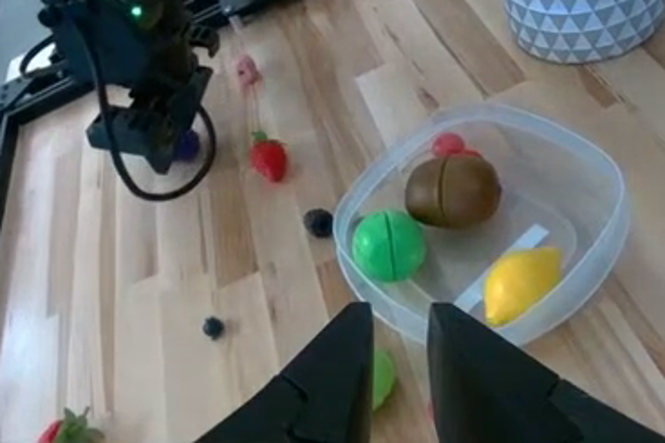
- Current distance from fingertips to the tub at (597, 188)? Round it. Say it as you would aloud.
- thirty-four centimetres
